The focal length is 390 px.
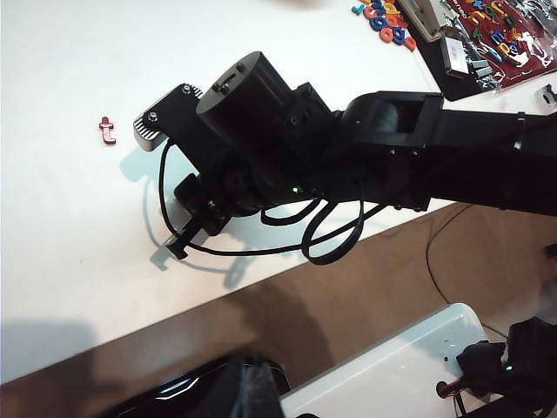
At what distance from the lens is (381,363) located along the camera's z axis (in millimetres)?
480

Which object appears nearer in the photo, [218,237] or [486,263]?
[218,237]

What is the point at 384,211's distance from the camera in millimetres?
547

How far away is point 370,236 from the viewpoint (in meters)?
0.528

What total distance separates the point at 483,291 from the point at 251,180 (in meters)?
1.491

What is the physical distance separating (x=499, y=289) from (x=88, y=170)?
1.596 metres

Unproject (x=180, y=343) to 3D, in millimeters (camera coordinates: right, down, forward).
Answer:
(-290, 368, 1092)

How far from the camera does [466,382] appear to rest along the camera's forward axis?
0.494 meters

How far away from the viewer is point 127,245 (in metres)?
0.413

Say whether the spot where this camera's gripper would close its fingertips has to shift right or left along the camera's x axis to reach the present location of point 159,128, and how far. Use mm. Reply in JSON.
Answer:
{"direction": "left", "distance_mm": 98}

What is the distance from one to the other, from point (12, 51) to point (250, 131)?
349mm

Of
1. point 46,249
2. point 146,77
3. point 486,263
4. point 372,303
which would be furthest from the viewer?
point 486,263

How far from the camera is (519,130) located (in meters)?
0.214

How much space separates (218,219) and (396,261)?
3.865ft

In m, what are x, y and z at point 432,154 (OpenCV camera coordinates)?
(0.082, -0.031, 0.223)

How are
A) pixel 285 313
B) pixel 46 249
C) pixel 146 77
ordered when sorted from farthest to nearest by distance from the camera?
pixel 285 313
pixel 146 77
pixel 46 249

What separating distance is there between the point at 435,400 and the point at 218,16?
1.892 ft

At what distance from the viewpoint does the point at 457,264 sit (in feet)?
5.015

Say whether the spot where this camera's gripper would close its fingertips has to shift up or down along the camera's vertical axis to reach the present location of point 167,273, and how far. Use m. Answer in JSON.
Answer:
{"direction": "down", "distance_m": 0.029}

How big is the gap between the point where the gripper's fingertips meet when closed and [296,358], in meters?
1.174

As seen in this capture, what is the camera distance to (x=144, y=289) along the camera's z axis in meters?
0.405

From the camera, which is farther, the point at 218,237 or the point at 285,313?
the point at 285,313

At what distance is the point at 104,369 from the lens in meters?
1.013

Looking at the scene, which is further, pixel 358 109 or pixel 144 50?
pixel 144 50

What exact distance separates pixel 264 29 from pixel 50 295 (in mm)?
437

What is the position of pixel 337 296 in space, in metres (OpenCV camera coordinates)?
(0.170, 0.286, 1.305)

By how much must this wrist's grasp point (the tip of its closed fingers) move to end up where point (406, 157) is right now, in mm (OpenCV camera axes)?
(79, -68, 132)
